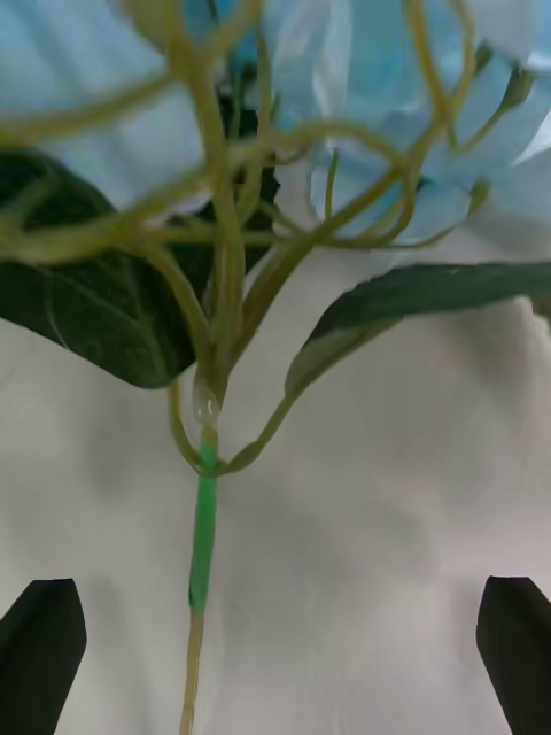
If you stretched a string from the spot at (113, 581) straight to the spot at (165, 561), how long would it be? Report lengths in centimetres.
2 centimetres.
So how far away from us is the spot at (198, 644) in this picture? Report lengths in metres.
0.13 metres.
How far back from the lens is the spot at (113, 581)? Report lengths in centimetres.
13 centimetres.
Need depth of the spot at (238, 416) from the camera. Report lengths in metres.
0.12 metres.
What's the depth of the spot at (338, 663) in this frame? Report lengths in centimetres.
12 centimetres.
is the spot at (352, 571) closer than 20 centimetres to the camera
Yes.
